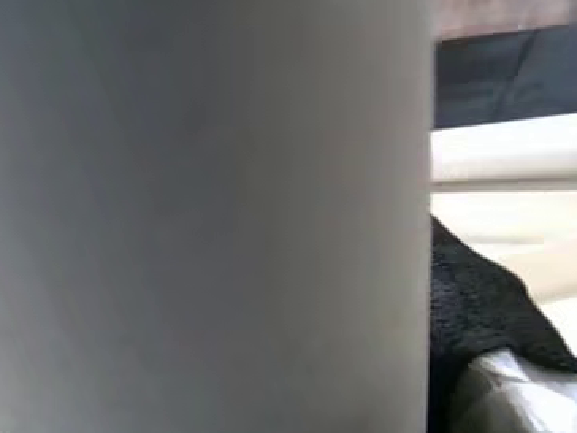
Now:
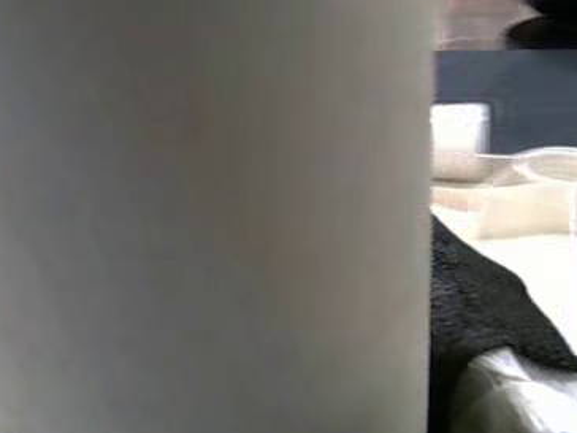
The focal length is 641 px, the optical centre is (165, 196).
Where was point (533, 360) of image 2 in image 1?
on the gripper
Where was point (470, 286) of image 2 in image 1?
on the gripper
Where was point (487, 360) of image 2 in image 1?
moved
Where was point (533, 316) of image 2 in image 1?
on the gripper
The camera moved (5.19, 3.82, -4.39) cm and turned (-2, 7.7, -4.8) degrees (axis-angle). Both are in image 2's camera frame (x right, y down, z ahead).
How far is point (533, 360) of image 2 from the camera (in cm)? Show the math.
In image 1: it moves with the camera, so can't triangulate
Depth by eye: about 6.2 cm
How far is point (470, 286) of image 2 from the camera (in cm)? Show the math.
In image 1: it moves with the camera, so can't triangulate
Depth by eye: about 7.0 cm
